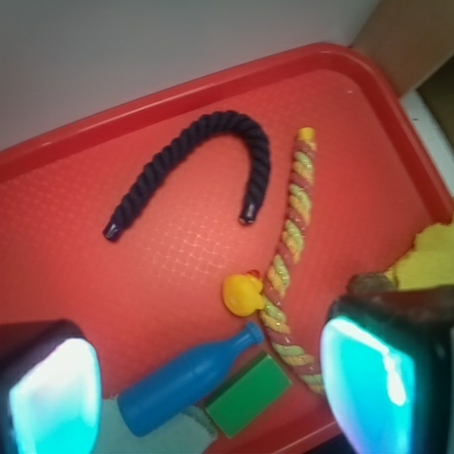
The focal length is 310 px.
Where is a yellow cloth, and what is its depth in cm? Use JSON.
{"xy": [447, 252], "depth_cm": 25.1}
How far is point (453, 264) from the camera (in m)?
0.249
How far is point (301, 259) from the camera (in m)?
0.258
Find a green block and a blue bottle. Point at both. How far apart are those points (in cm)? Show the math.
Green block: at (262, 382), depth ≈ 22.7 cm
Blue bottle: at (192, 375), depth ≈ 21.2 cm
Difference across the image ≈ 5.1 cm
Depth difference = 22.7 - 21.2 = 1.5 cm
Straight-line distance = sqrt(difference across the image^2 + depth difference^2) = sqrt(5.1^2 + 1.5^2) = 5.3 cm
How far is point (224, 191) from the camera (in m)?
0.263
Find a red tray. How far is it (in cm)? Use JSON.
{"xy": [24, 252], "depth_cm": 24.3}
